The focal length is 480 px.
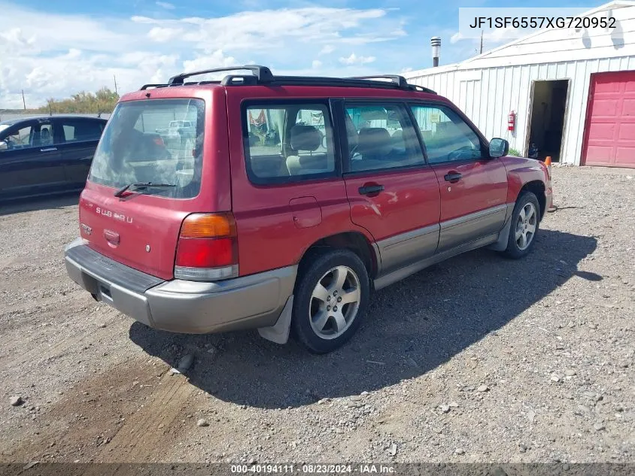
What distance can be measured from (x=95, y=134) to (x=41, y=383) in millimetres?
7724

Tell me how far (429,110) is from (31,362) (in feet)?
12.7

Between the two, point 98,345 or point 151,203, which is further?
point 98,345

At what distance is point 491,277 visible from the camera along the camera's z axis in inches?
196

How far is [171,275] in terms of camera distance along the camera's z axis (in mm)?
2894

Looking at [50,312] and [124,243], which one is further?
[50,312]

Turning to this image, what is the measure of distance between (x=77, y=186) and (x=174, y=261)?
780 cm

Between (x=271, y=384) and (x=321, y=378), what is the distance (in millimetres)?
344

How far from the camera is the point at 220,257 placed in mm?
2796

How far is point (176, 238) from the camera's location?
9.27 feet

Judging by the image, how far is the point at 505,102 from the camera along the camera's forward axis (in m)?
13.8

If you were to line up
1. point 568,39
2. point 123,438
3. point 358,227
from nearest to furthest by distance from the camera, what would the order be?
point 123,438
point 358,227
point 568,39

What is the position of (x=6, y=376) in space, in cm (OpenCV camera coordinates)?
(-218, 97, 337)

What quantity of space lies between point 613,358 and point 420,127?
2313mm

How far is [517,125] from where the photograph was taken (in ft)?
45.0

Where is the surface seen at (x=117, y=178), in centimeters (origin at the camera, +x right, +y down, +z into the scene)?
(-139, -41, 336)

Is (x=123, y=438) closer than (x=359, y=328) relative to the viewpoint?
Yes

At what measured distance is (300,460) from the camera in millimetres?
2561

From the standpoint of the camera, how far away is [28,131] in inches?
356

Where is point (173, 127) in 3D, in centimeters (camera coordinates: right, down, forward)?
(-91, -70, 304)

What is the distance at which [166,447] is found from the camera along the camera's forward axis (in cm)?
268

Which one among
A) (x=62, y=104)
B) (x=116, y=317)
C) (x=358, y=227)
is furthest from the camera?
(x=62, y=104)

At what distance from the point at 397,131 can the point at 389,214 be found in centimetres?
77
